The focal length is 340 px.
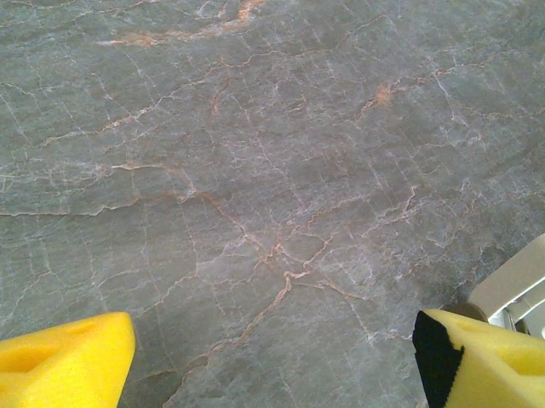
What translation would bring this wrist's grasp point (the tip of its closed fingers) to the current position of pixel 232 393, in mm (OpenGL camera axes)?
(-17, -48, -52)

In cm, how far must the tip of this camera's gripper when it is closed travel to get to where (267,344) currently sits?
7.1

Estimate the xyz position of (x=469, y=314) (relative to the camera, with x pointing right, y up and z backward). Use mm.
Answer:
(105, -57, -174)

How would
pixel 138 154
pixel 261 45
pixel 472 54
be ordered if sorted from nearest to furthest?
1. pixel 138 154
2. pixel 261 45
3. pixel 472 54

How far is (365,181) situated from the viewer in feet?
0.68

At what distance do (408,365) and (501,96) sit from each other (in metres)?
0.24

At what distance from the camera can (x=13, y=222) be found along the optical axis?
5.69 inches

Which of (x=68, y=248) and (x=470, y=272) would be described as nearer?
(x=68, y=248)

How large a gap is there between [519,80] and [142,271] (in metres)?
0.35

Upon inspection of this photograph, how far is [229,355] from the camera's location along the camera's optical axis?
15.1cm

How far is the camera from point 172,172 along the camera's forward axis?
17.4 cm

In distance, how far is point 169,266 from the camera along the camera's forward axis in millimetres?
157

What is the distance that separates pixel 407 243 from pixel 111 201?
166 mm

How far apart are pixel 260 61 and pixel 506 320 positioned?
8.11 inches

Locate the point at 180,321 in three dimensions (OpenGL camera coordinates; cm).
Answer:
(-4.0, -5.3, -15.0)

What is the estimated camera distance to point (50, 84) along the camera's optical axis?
0.562 ft

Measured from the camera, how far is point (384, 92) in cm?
24.2

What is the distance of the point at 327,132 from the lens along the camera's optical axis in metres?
0.21

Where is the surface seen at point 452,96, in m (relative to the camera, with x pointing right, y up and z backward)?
(0.146, 0.086, -0.263)

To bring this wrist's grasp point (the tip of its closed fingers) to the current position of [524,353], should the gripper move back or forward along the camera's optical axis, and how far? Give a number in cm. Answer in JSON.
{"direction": "back", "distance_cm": 2.4}

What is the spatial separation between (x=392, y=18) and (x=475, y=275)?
0.701 feet

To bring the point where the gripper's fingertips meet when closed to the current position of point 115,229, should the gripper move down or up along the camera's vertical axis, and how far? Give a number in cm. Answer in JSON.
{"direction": "up", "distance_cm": 2.3}

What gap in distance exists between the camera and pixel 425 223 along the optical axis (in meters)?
0.21

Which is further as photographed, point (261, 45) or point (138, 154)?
point (261, 45)

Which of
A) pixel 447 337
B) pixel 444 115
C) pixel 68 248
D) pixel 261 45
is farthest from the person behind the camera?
pixel 444 115

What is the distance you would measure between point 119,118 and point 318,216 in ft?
0.39

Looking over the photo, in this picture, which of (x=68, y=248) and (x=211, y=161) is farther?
(x=211, y=161)
